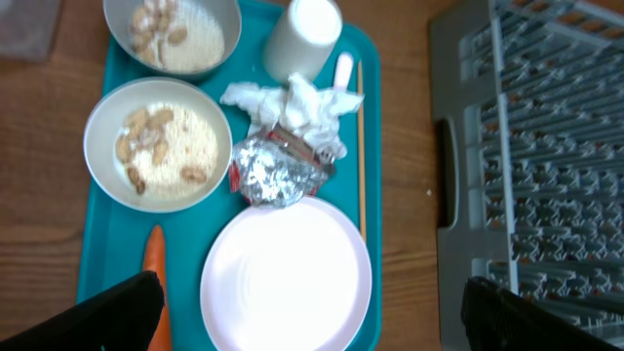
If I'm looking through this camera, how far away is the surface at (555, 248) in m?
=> 0.460 meters
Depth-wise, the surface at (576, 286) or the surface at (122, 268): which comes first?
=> the surface at (122, 268)
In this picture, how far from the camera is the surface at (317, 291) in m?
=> 0.356 meters
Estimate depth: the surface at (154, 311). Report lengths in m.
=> 0.091 meters
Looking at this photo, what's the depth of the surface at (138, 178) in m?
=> 0.302 meters
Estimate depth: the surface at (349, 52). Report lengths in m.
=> 0.410 meters
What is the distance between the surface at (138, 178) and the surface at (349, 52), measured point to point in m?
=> 0.290 meters
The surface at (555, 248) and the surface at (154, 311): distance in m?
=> 0.550 meters
